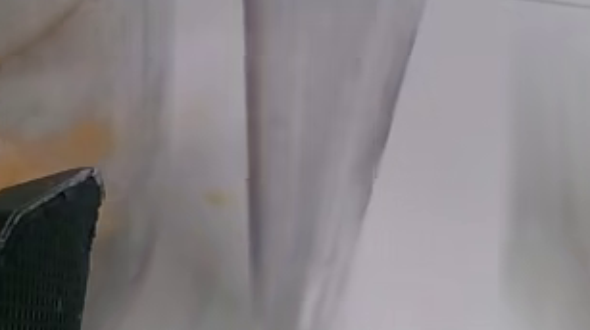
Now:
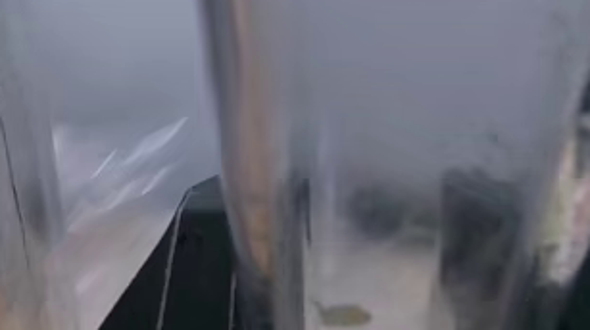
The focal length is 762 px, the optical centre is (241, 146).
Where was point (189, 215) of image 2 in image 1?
on the gripper
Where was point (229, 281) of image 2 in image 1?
on the gripper
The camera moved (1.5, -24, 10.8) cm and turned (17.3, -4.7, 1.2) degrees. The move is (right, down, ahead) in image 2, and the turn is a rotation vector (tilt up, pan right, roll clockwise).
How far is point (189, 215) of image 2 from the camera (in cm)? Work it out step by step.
Match in image 1: it moves with the camera, so can't triangulate
Depth ~ 7.7 cm
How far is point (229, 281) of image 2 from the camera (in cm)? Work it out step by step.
Match in image 1: it moves with the camera, so can't triangulate
Depth ~ 7.1 cm
